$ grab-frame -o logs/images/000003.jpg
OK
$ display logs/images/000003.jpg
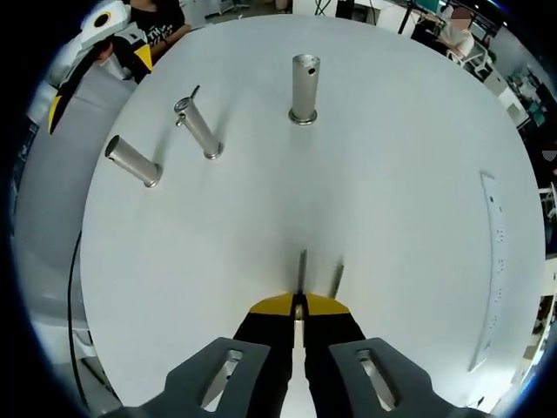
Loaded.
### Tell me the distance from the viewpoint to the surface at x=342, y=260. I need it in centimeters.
That's 12.7 centimetres.

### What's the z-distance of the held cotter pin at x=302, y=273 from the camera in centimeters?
The held cotter pin at x=302, y=273 sits about 12.5 centimetres away.

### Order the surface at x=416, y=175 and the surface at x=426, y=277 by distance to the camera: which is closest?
Should be the surface at x=426, y=277.

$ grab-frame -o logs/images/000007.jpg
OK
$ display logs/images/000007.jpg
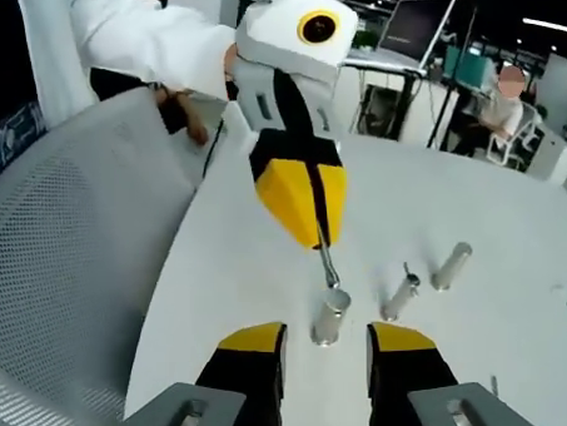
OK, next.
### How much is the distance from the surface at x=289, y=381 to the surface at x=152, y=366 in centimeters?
Best guess: 11.8 centimetres.

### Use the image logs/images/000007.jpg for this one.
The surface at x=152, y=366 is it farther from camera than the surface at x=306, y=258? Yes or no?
no

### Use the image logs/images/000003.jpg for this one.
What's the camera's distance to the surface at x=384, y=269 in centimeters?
Depth: 12.4 centimetres.

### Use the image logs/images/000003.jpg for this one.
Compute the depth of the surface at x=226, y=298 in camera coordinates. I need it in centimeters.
12.1 centimetres or so.

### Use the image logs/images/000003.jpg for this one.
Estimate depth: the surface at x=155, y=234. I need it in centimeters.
The surface at x=155, y=234 sits about 13.3 centimetres away.

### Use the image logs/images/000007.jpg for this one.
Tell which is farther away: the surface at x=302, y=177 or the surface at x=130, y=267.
My answer is the surface at x=130, y=267.

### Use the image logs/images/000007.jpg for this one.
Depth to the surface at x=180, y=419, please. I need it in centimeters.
The surface at x=180, y=419 sits about 5.1 centimetres away.

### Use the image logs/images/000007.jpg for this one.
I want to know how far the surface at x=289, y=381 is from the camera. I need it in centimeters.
Around 18.7 centimetres.

